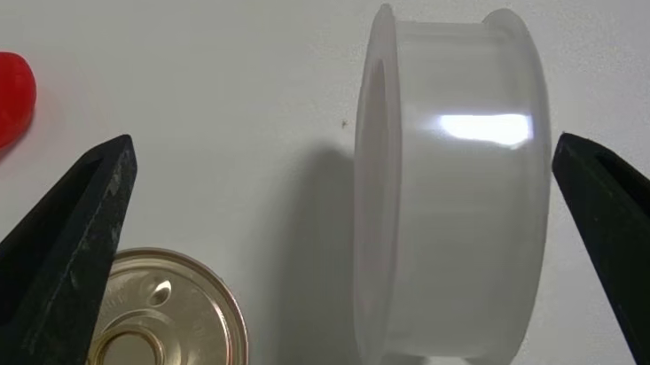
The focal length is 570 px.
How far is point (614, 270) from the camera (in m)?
0.102
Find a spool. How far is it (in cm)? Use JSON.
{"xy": [453, 199], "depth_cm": 12.7}
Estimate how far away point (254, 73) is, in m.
0.251
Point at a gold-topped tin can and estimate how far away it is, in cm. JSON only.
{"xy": [161, 360], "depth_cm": 17.7}
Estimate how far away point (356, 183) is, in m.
0.215
